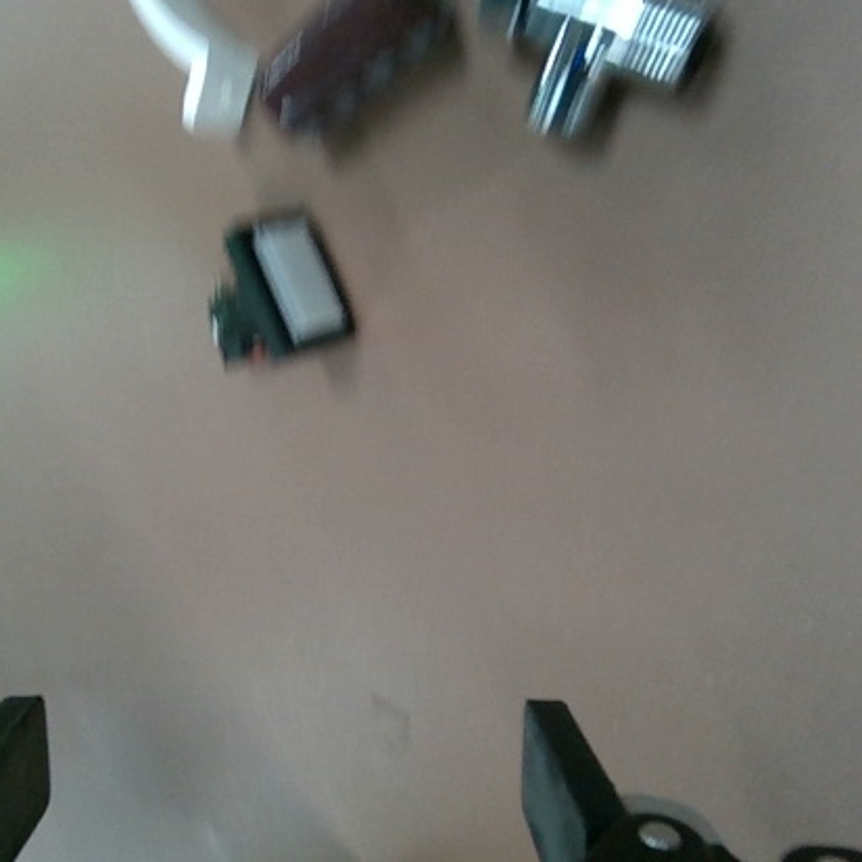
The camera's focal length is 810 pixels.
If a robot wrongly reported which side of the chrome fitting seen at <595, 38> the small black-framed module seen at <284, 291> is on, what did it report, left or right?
right
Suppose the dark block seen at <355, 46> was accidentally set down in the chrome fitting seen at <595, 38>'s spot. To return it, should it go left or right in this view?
left
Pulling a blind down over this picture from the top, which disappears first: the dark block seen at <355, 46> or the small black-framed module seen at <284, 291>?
the dark block
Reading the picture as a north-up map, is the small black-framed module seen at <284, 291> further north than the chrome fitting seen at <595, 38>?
no
